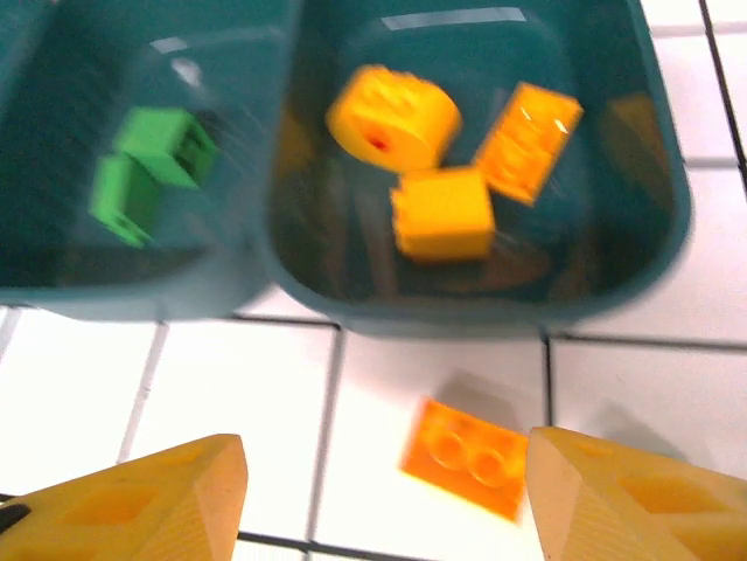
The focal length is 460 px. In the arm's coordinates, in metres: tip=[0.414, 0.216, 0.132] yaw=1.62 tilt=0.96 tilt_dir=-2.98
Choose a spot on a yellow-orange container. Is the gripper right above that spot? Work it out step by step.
Yellow-orange container: pixel (607, 298)
Where the gripper would land: (426, 493)
Error right in the picture ≈ 0.069 m
Error up in the picture ≈ 0.053 m
Picture right, in the arm's axes = (cos(yaw), sin(yaw)) = (cos(1.62), sin(1.62)) = (-0.049, 0.999)
Picture up, in the arm's axes = (-sin(yaw), cos(yaw)) = (-0.999, -0.049)
Move = error right * picture right + error up * picture up = 0.069 * (-0.049, 0.999) + 0.053 * (-0.999, -0.049) = (-0.056, 0.066) m
Target = tip + move = (0.414, 0.216) + (-0.056, 0.066) = (0.358, 0.282) m
Distance to move = sqrt((-0.056)^2 + 0.066^2) = 0.087 m
Lined up (within 0.02 m)? 0.087 >= 0.02, so no
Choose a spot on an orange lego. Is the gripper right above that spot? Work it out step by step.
Orange lego: pixel (473, 456)
Where the gripper would land: (426, 493)
Error right in the picture ≈ 0.021 m
Error up in the picture ≈ 0.011 m
Picture right, in the arm's axes = (cos(yaw), sin(yaw)) = (cos(1.62), sin(1.62)) = (-0.049, 0.999)
Picture up, in the arm's axes = (-sin(yaw), cos(yaw)) = (-0.999, -0.049)
Move = error right * picture right + error up * picture up = 0.021 * (-0.049, 0.999) + 0.011 * (-0.999, -0.049) = (-0.012, 0.020) m
Target = tip + move = (0.414, 0.216) + (-0.012, 0.020) = (0.402, 0.236) m
Distance to move = sqrt((-0.012)^2 + 0.020^2) = 0.023 m
Lined up (within 0.02 m)? 0.023 >= 0.02, so no
